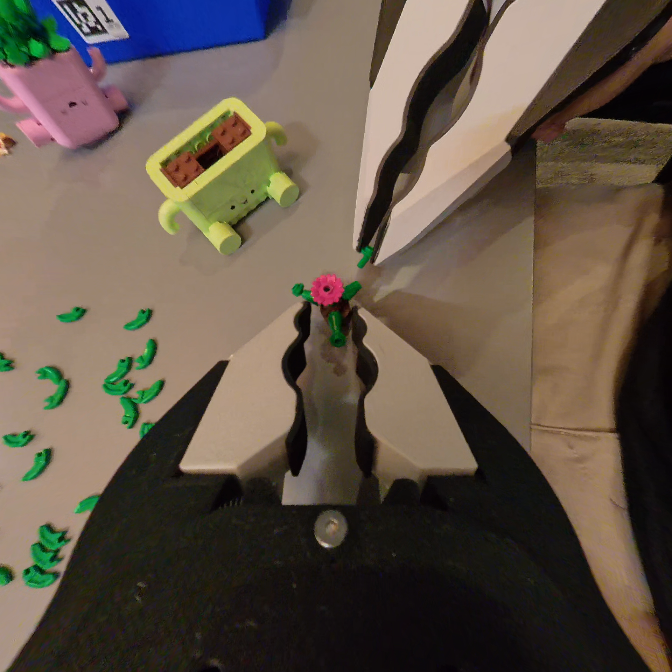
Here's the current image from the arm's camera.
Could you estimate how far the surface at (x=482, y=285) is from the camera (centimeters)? 15.4 cm
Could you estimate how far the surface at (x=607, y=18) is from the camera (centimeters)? 7.7 cm
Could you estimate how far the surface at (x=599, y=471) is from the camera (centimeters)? 13.7 cm
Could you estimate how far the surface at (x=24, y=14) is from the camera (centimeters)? 16.6 cm
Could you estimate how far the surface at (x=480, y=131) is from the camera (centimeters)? 9.7 cm
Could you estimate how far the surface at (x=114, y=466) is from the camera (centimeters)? 15.6 cm
